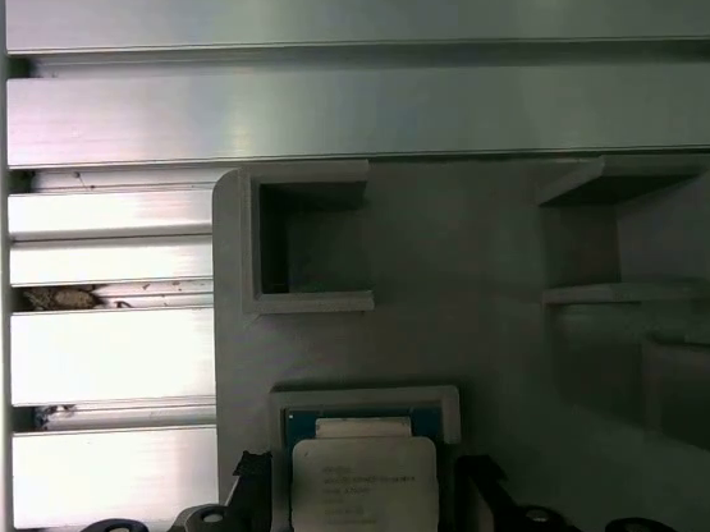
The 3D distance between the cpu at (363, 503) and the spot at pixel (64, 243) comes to 12.9 cm.
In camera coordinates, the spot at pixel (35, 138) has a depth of 16.8 cm.
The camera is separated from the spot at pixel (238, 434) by 15.9 cm.
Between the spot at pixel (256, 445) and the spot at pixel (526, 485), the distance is 8.9 cm.
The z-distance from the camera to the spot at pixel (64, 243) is 16.7 cm.
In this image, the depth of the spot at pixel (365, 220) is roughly 16.8 cm.
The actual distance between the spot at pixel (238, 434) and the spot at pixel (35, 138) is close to 12.1 cm.
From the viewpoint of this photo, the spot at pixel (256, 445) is 15.5 cm away.
